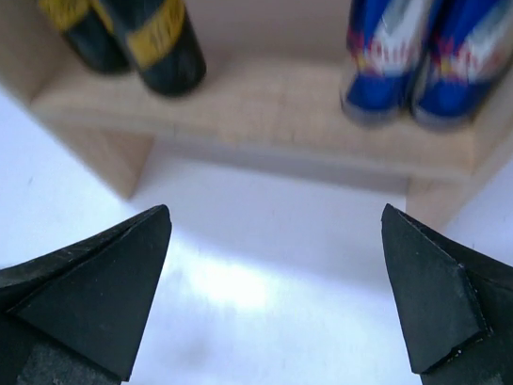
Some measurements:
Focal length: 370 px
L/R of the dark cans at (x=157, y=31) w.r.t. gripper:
left
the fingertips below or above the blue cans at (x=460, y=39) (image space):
below
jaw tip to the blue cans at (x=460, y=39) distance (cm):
15.7
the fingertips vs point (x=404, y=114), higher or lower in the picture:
lower
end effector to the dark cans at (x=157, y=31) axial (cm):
14.7
